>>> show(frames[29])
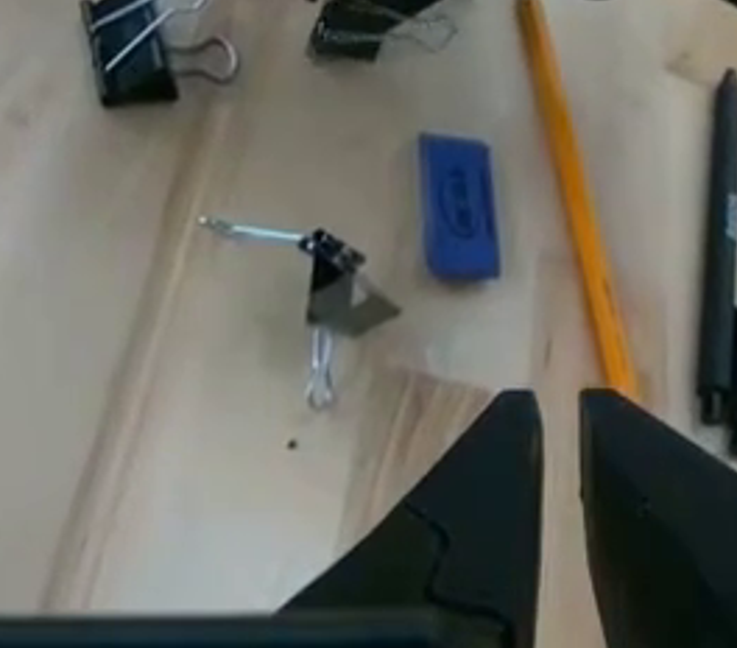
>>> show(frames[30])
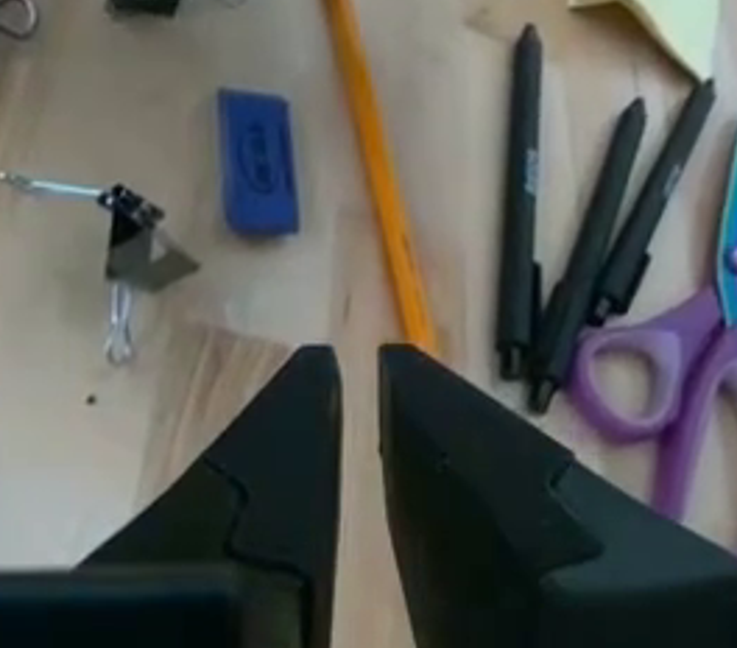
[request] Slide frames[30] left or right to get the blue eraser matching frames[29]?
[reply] right
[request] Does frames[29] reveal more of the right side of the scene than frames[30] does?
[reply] no
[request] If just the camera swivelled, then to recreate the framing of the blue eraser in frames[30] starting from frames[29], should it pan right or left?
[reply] right
